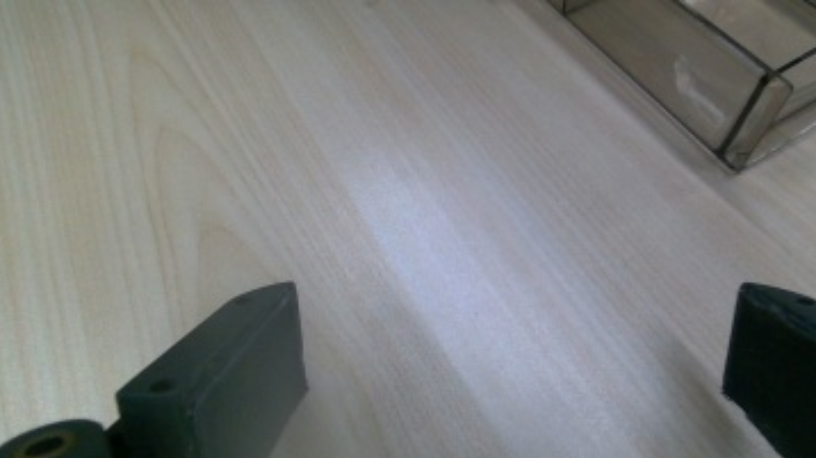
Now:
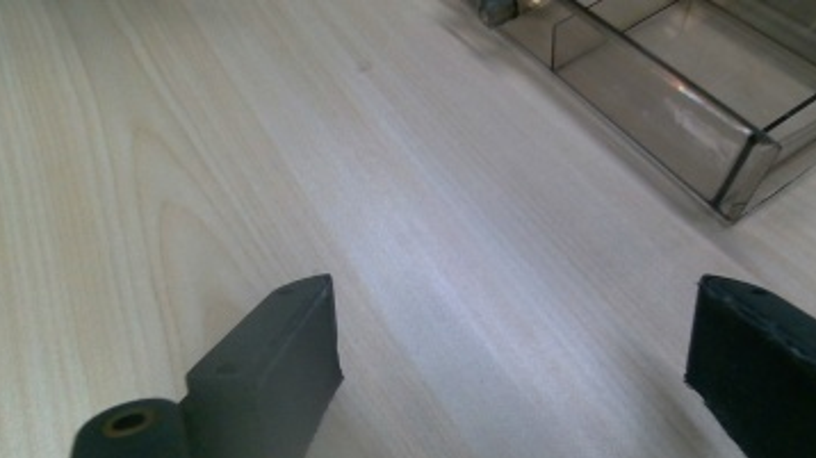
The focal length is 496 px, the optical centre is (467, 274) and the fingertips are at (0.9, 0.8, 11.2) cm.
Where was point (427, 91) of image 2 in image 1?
[434, 29]
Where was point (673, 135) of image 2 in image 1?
[681, 79]
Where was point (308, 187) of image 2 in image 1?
[309, 118]
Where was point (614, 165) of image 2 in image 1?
[619, 110]
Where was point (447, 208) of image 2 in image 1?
[449, 145]
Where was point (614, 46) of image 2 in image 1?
out of view
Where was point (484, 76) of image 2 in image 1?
[493, 17]
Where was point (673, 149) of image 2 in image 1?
[681, 95]
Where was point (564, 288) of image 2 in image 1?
[563, 227]
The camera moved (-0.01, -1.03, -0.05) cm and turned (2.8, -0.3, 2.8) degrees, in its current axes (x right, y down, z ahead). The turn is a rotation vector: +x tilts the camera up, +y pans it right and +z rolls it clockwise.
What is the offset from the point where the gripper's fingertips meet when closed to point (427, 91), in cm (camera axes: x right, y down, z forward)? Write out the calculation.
In image 1: (434, 29)
Lens distortion: small
Without the rotation = (434, 29) rotated by (-2.8, 0.3, -2.8) degrees = (426, 60)
Shift in y = 60 - 91 = -31 px
Pixels from centre = 60 - 274 = -214 px
Depth = (focal length × move down - pixels from centre × move ahead) / shift = (496 × (-1.03) - (-214) × (-0.05)) / (-31) = (-510.88 - 10.7) / (-31) = -521.58 / (-31) = 16.8 cm
Right of the camera = (x - centre x) × depth / focal length = (427 - 467) × 16.8 / 496 = -1.4 cm
Down from the camera = (y - centre y) × depth / focal length = (91 - 274) × 16.8 / 496 = -6.2 cm
From the fingertips = (right, down, depth) - fingertips = (-1.4, -6.2, 16.8) - (0.9, 0.8, 11.2) = (-2.3, -7.0, 5.6) cm
Is that point where the fingertips would close? no
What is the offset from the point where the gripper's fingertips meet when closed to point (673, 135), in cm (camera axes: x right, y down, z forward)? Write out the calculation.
In image 1: (681, 79)
Lens distortion: small
Without the rotation = (681, 79) rotated by (-2.8, 0.3, -2.8) degrees = (671, 96)
Shift in y = 96 - 135 = -39 px
Pixels from centre = 96 - 274 = -178 px
Depth = (focal length × move down - pixels from centre × move ahead) / shift = (496 × (-1.03) - (-178) × (-0.05)) / (-39) = (-510.88 - 8.9) / (-39) = -519.78 / (-39) = 13.3 cm
Right of the camera = (x - centre x) × depth / focal length = (673 - 467) × 13.3 / 496 = 5.5 cm
Down from the camera = (y - centre y) × depth / focal length = (135 - 274) × 13.3 / 496 = -3.7 cm
From the fingertips = (right, down, depth) - fingertips = (5.5, -3.7, 13.3) - (0.9, 0.8, 11.2) = (4.6, -4.5, 2.1) cm
Is that point where the fingertips would close? no
